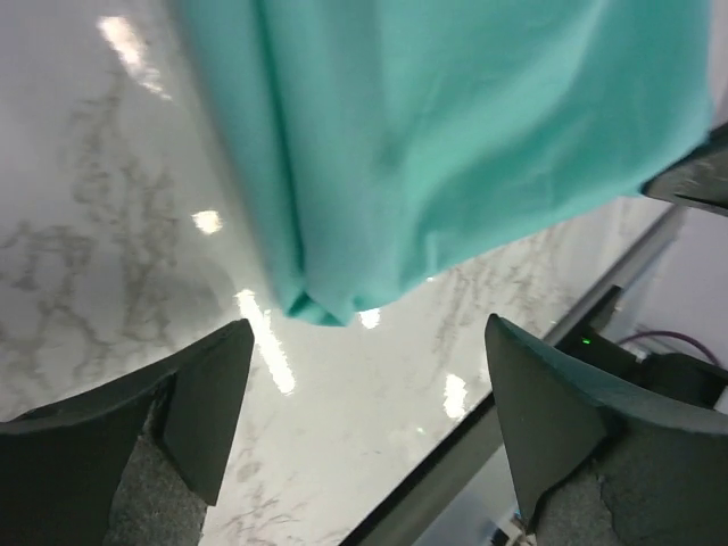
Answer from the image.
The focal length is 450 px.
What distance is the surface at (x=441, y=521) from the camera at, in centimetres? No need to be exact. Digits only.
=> 50
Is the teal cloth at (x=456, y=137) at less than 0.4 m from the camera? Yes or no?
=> yes
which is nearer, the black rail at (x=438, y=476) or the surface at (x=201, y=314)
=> surface at (x=201, y=314)
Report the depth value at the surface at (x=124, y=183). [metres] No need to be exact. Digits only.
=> 0.12
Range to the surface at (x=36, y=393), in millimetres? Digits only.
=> 125
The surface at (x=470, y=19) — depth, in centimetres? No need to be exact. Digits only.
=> 16
